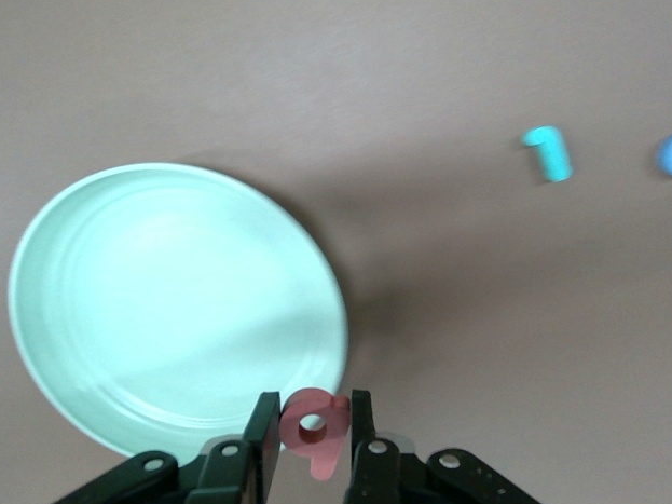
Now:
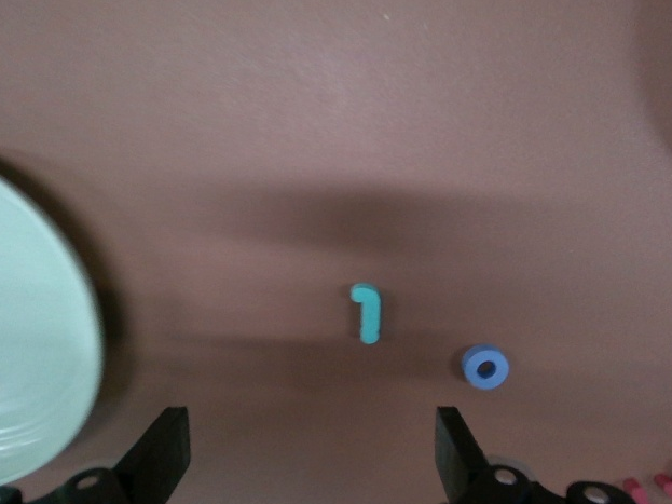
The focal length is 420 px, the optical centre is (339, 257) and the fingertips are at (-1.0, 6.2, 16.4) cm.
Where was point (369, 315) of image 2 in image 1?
[554, 151]
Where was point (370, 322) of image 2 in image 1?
[557, 158]
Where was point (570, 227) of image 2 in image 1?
out of view
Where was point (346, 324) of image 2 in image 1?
[530, 174]
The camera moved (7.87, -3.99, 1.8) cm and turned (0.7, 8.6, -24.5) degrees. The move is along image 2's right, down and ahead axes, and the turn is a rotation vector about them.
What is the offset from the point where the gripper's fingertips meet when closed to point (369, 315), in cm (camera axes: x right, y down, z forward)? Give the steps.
Match in image 1: (554, 151)
Lens distortion: small
Corrected for the turn = (554, 151) rotated by (-0.7, -8.6, 24.5) degrees = (502, 242)
Parallax in x = 502 - 369 = 133 px
Pixels from centre = 502 - 339 = 163 px
Depth = (focal length * move right - pixels from centre * move ahead) / parallax = (420 * 7.87 - 163 * 1.8) / 133 = (3305.4 - 293.4) / 133 = 3012 / 133 = 22.6 cm
Right of the camera = (x - centre x) * depth / focal length = (369 - 339) * 22.6 / 420 = 1.6 cm
Down from the camera = (y - centre y) * depth / focal length = (315 - 257) * 22.6 / 420 = 3.1 cm
From the fingertips = (right, down, depth) - fingertips = (1.6, 3.1, 22.6) - (-1.0, 6.2, 16.4) = (2.6, -3.1, 6.2) cm
Between the fingers? no
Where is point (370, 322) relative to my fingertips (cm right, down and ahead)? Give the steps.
Match in image 1: (557, 158)
Lens distortion: small
Corrected for the turn = (557, 158) rotated by (-0.7, -8.6, 24.5) degrees = (502, 249)
Parallax in x = 502 - 370 = 132 px
Pixels from centre = 502 - 339 = 163 px
Depth = (focal length * move right - pixels from centre * move ahead) / parallax = (420 * 7.87 - 163 * 1.8) / 132 = (3305.4 - 293.4) / 132 = 3012 / 132 = 22.8 cm
Right of the camera = (x - centre x) * depth / focal length = (370 - 339) * 22.8 / 420 = 1.7 cm
Down from the camera = (y - centre y) * depth / focal length = (322 - 257) * 22.8 / 420 = 3.5 cm
From the fingertips = (right, down, depth) - fingertips = (1.7, 3.5, 22.8) - (-1.0, 6.2, 16.4) = (2.7, -2.7, 6.4) cm
Between the fingers? no
